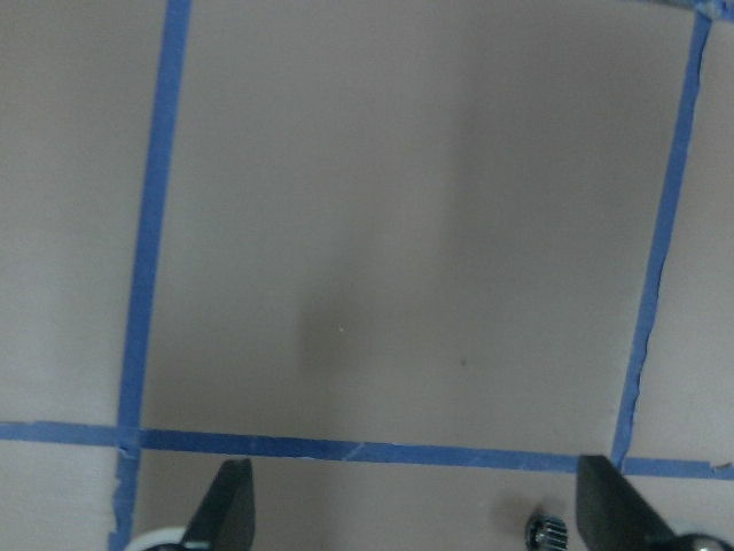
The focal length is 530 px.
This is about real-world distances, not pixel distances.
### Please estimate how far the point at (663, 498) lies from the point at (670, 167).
about 0.176 m

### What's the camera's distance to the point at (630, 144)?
about 0.263 m

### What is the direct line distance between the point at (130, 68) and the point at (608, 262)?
about 0.240 m

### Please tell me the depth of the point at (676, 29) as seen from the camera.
about 0.260 m

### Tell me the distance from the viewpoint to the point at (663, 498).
about 0.286 m

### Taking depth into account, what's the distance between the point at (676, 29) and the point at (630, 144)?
about 0.060 m

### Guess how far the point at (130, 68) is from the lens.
about 0.227 m

